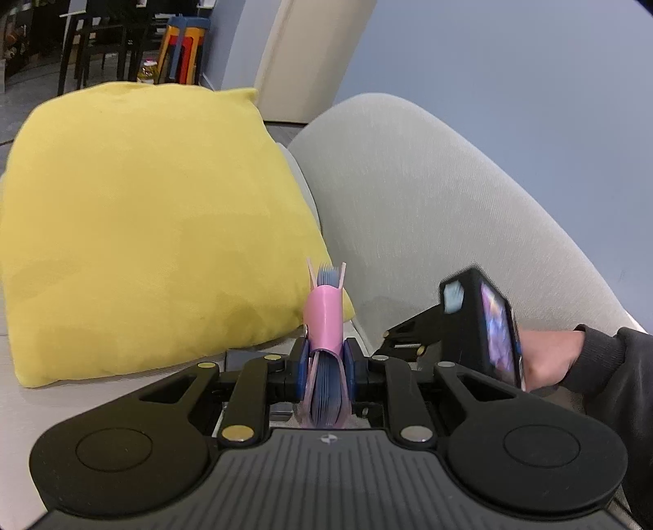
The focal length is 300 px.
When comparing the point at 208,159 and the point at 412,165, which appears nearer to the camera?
the point at 208,159

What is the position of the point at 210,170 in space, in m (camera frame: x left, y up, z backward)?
(0.126, 0.107, -0.305)

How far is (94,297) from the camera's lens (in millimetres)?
231

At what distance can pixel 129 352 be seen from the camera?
0.251 meters

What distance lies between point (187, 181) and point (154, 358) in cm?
18.5

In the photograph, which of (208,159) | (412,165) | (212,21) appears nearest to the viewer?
(208,159)

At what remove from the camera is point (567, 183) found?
1.318 ft

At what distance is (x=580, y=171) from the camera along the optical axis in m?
0.382

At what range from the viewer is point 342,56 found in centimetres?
129.8

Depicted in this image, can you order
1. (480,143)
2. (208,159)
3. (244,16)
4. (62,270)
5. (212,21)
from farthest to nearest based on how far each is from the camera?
(212,21)
(244,16)
(480,143)
(208,159)
(62,270)

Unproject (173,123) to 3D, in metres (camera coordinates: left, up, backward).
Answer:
(0.178, 0.169, -0.296)

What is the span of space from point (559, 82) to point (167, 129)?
0.650m

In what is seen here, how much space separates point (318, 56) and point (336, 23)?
20.5cm

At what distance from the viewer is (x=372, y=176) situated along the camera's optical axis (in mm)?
439

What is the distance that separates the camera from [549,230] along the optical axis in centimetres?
30.1

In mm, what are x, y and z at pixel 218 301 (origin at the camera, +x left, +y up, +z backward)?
(109, -32, -293)

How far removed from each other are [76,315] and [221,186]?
20.4cm

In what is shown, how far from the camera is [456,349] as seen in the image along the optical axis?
0.524ft

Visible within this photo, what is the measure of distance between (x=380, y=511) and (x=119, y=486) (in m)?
0.047

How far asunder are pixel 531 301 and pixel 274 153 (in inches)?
14.03

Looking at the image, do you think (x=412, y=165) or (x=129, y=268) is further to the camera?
(x=412, y=165)

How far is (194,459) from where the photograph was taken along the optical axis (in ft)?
0.155

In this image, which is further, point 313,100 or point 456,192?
point 313,100
